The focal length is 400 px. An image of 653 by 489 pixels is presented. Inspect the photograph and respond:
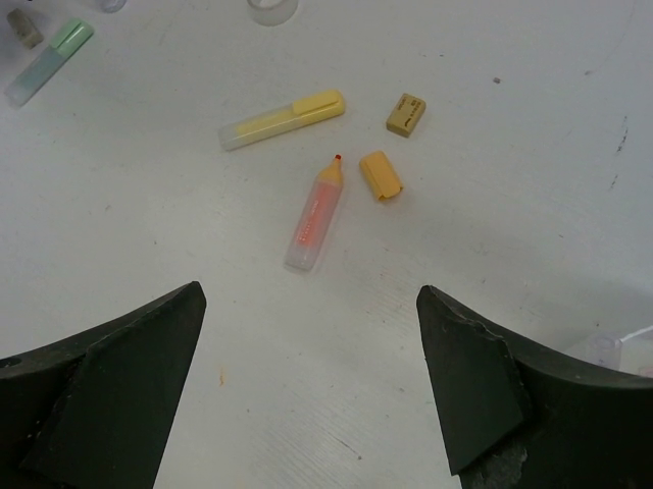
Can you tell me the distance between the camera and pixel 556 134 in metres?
0.325

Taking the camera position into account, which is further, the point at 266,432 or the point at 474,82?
the point at 474,82

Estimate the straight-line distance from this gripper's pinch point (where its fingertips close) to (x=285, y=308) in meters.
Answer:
0.179

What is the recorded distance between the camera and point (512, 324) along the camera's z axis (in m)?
0.292

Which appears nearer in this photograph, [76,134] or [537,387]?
[537,387]

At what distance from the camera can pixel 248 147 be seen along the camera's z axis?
37.1 centimetres

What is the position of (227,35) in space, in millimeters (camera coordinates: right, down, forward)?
(-104, -226, 414)

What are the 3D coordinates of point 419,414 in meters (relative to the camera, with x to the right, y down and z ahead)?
(0.067, 0.118, 0.285)

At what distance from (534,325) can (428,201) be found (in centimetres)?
12.3

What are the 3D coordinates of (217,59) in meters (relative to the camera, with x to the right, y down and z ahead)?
(-0.112, -0.196, 0.408)

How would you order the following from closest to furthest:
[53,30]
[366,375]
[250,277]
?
[366,375] < [250,277] < [53,30]

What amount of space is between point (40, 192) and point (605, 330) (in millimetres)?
515

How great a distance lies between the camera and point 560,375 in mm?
69

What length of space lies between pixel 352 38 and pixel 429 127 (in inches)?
4.93

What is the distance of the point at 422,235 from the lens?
0.321 m

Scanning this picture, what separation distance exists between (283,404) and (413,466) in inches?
4.05

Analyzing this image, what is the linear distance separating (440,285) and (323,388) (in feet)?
0.389

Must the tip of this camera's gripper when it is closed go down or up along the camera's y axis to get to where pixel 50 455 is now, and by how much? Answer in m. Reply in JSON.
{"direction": "down", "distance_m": 0.020}

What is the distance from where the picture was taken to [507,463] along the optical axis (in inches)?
3.13

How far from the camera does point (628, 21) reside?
343 millimetres

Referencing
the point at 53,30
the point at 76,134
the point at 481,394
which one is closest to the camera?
the point at 481,394

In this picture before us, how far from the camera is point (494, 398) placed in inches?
3.36

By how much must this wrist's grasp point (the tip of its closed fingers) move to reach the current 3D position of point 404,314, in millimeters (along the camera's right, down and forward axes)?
(66, 32, 157)

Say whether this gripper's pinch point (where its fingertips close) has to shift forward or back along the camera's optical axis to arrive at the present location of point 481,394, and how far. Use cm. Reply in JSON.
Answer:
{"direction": "back", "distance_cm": 5.7}

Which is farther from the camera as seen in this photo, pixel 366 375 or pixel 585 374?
pixel 366 375

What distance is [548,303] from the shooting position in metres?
0.292

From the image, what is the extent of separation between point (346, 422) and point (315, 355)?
0.176ft
